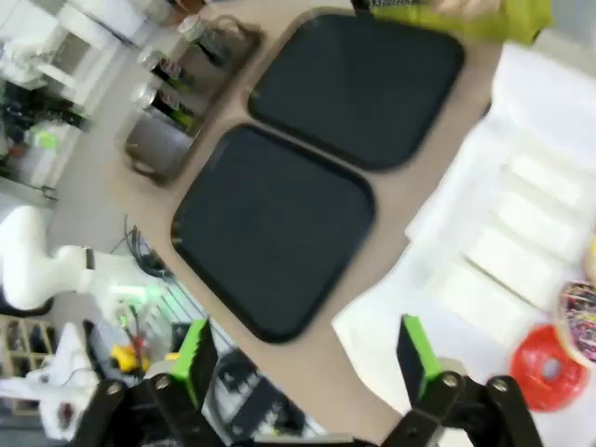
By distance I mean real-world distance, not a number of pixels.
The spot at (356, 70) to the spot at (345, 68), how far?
roughly 0.8 inches
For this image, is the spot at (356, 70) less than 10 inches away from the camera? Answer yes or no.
no
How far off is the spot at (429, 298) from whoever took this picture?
roughly 12.8 inches
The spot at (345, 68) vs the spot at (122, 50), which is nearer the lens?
the spot at (345, 68)
